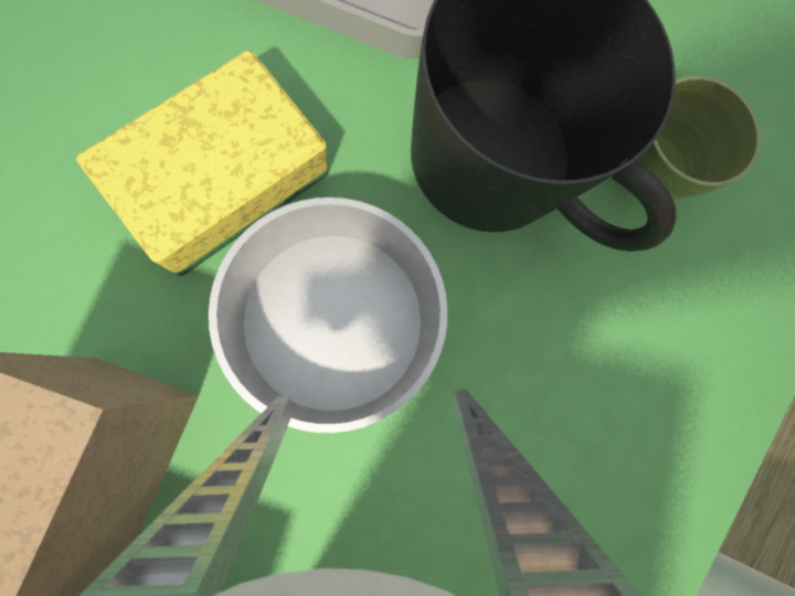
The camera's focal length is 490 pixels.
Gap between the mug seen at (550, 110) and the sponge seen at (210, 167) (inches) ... 1.5
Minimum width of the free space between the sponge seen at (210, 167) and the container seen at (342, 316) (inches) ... 0.6
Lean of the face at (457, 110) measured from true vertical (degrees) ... 90
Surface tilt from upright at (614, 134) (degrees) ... 4
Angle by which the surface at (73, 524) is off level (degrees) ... 90
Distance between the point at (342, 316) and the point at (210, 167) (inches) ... 3.3
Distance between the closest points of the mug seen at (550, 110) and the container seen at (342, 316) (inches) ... 1.0
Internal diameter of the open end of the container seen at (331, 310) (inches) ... 3.3
